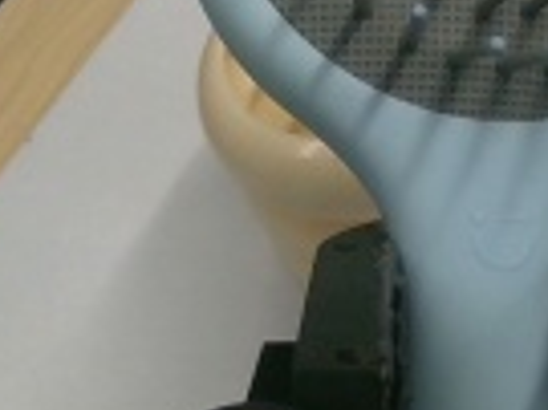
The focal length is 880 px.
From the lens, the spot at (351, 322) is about 3.2 inches away.
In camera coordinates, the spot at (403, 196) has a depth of 3.6 inches.
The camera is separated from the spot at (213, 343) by 13.4 inches.
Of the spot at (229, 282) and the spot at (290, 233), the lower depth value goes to the spot at (290, 233).
